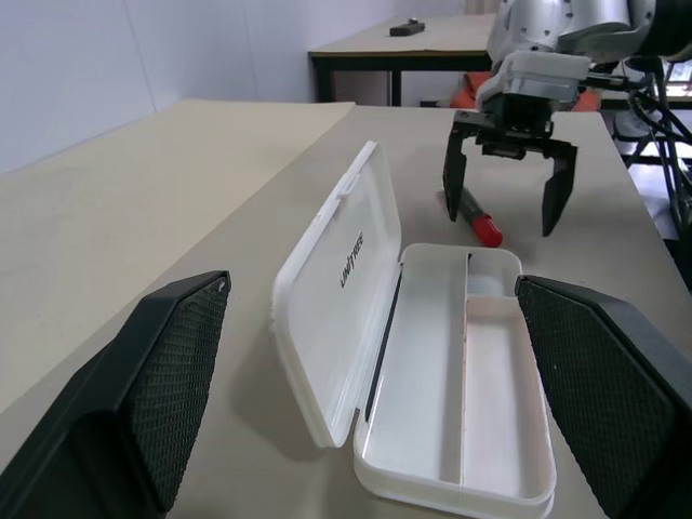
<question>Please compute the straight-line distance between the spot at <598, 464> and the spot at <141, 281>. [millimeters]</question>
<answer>355</answer>
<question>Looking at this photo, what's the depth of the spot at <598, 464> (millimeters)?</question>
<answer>70</answer>
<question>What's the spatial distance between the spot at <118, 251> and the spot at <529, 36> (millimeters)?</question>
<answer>386</answer>
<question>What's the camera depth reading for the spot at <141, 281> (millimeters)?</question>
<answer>353</answer>
